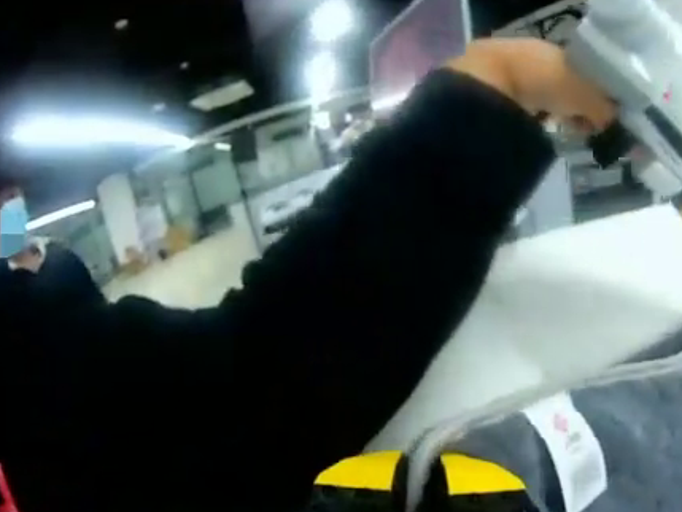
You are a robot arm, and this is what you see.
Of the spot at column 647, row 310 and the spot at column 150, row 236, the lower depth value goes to the spot at column 647, row 310.
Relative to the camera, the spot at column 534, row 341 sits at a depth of 214 mm.
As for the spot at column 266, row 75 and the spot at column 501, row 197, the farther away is the spot at column 266, row 75.
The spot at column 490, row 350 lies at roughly 223 mm from the camera.
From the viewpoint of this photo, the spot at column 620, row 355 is 164 mm away.
